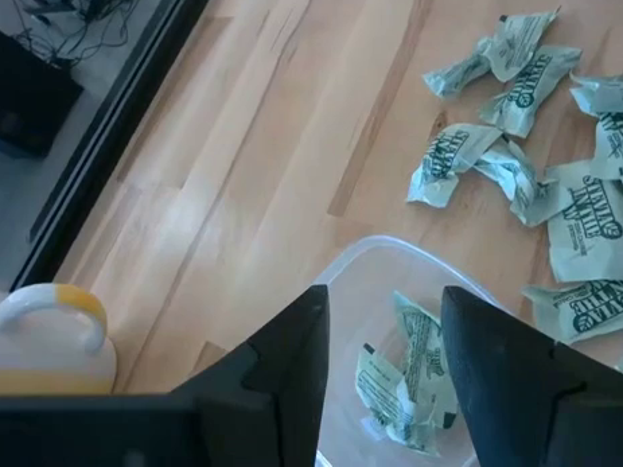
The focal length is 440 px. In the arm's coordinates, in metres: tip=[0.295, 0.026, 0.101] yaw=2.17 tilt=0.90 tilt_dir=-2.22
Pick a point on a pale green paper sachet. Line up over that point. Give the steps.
Pale green paper sachet: pixel (464, 139)
Going straight down, the gripper lands at: (457, 371)
Offset right in the image ≈ 0.020 m
Offset up in the image ≈ 0.107 m
Image right, in the arm's axes = (cos(yaw), sin(yaw)) = (cos(2.17), sin(2.17)) = (-0.564, 0.826)
Image up, in the arm's axes = (-sin(yaw), cos(yaw)) = (-0.826, -0.564)
Move = offset right × image right + offset up × image up = 0.020 × (-0.564, 0.826) + 0.107 × (-0.826, -0.564) = (-0.100, -0.044) m
Target = tip + move = (0.295, 0.026) + (-0.100, -0.044) = (0.195, -0.018) m
Distance to move = √((-0.100)² + (-0.044)²) = 0.109 m
Already lined up (within 0.02 m)? 0.109 ≥ 0.02, so no
